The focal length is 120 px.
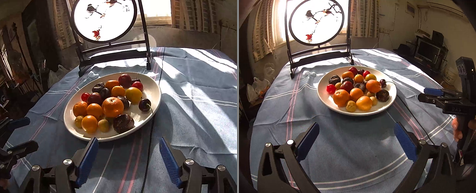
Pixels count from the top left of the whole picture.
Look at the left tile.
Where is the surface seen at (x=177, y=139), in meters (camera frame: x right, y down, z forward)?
(0.107, 0.078, 0.185)

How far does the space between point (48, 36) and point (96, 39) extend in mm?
1335

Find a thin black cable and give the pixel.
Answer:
(147, 162)

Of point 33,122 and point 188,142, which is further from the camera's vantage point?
point 33,122

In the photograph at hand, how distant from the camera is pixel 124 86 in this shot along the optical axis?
34.6 centimetres

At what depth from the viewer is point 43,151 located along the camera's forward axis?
9.40 inches

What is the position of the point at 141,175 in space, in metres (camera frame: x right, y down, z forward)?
(0.035, 0.125, 0.153)

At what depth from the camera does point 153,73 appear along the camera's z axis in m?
0.42

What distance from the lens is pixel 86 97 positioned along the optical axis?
1.091 ft

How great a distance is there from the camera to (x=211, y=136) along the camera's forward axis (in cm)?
16.4

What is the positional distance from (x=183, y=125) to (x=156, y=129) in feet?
0.18

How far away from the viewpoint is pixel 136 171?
0.533 ft

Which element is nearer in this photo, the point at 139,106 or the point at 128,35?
the point at 139,106

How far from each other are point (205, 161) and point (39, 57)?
2.02m

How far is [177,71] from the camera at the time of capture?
0.39m

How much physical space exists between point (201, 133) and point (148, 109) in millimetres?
128

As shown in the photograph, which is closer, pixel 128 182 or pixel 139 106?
pixel 128 182

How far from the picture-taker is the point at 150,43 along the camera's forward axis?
109.1 centimetres
